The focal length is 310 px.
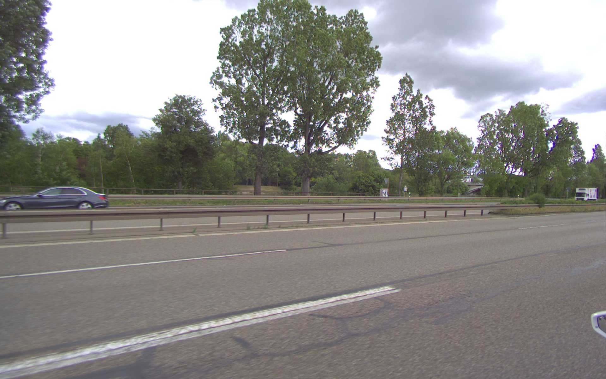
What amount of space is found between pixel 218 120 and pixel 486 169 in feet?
186

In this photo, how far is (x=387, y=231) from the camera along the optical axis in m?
11.1

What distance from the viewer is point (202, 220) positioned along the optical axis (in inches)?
501

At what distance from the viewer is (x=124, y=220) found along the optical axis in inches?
476

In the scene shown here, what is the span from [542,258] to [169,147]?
29.6 meters

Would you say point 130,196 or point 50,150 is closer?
point 130,196

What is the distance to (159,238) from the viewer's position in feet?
27.8

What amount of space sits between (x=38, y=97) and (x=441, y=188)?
59722mm

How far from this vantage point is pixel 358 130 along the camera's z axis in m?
43.2

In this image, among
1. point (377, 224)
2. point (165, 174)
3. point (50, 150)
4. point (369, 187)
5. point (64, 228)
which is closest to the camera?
point (64, 228)

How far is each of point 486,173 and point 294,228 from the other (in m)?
71.0

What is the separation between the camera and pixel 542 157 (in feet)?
251

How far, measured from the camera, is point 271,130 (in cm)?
3829

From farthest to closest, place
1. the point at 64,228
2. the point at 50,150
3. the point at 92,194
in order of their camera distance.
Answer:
the point at 50,150 → the point at 92,194 → the point at 64,228

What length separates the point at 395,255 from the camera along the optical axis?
273 inches

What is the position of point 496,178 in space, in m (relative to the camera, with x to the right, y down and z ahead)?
(42.58, -2.85, 69.25)

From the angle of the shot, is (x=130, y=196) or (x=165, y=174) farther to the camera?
(x=165, y=174)

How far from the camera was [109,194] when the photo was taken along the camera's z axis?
17091 millimetres

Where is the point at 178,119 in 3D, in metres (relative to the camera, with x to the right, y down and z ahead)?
(-13.04, -7.10, 31.94)

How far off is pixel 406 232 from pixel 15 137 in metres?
33.5

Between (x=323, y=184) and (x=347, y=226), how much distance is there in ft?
124

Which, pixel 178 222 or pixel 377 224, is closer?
pixel 178 222

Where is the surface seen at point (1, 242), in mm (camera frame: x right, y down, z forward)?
(-7405, 1180, 7572)
